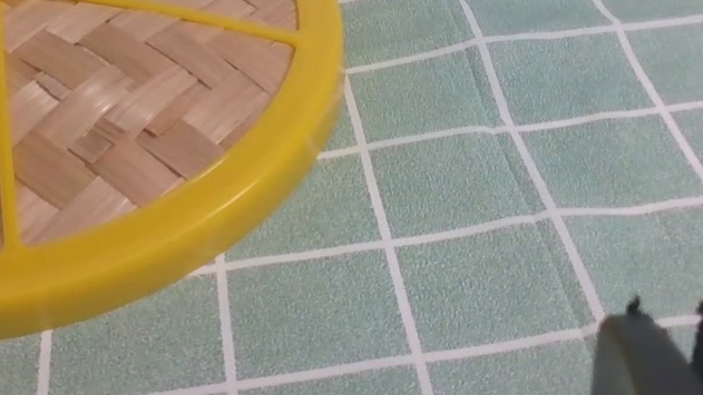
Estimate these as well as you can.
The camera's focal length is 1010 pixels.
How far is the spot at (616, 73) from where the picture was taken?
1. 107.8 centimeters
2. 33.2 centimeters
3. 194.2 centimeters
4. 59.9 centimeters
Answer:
2.
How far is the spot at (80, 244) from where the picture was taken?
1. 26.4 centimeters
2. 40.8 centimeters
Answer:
1.
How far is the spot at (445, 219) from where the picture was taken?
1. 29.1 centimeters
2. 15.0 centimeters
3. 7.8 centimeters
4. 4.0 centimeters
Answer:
1.
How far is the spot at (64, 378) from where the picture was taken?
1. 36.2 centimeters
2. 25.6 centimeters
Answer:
2.
